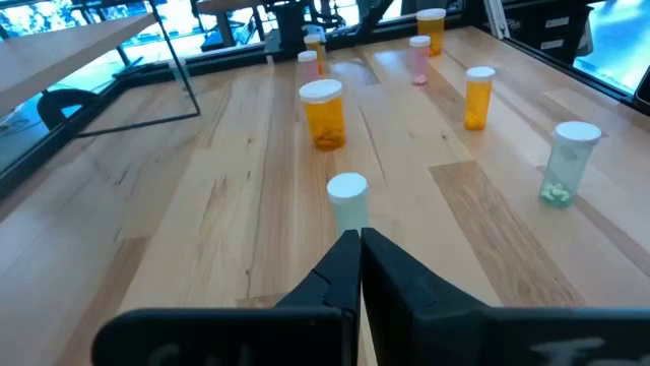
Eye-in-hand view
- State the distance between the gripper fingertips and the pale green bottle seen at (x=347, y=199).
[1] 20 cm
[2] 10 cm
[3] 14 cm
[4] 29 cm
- 2
